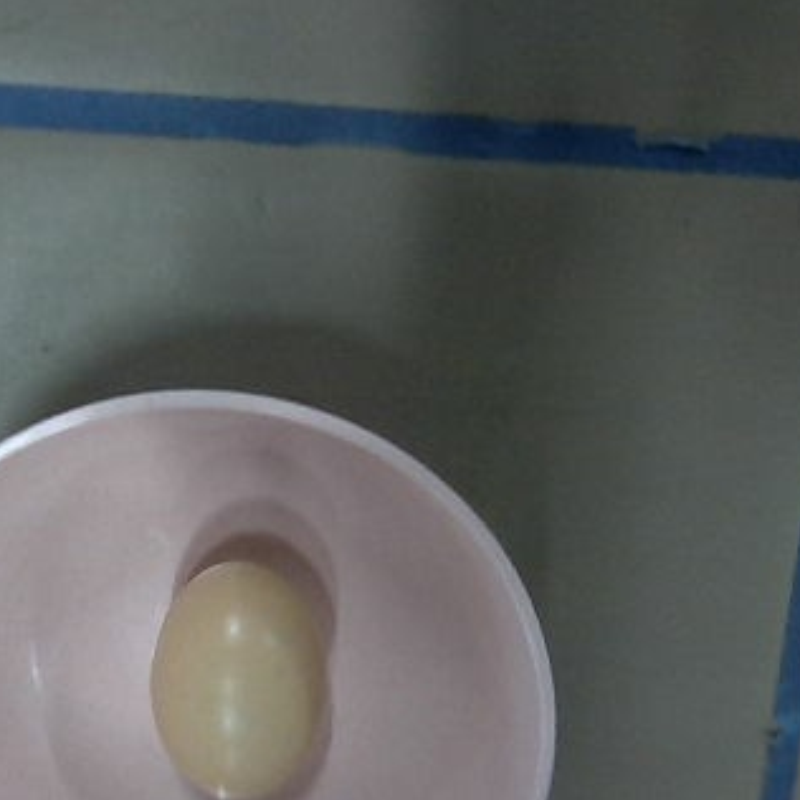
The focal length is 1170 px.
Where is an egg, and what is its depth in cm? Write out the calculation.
Pixel: (241, 654)
Opposite edges: (150, 687), (324, 676)
Apparent size = sqrt((324 - 150)**2 + (687 - 676)**2) = 174 px
Actual size ~ 4.2 cm
Distance from the camera = focal length * actual size / apparent size = 1170 * 4.2 / 174 = 28.2 cm
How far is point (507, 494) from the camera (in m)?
0.311
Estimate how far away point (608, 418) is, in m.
0.308
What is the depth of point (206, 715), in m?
0.274
